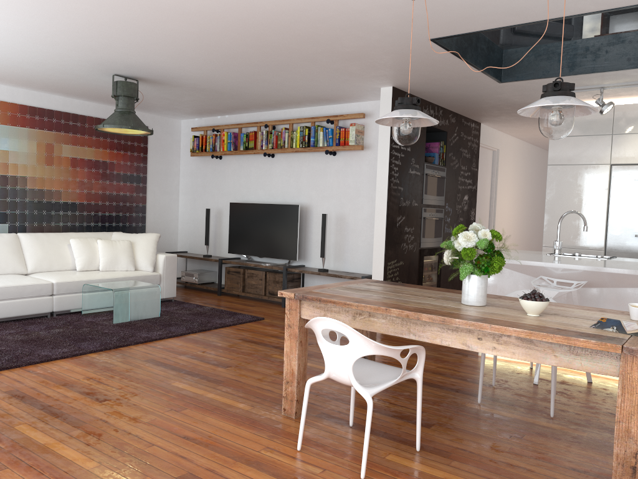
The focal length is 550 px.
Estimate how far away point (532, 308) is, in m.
2.70
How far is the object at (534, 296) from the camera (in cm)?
273.2
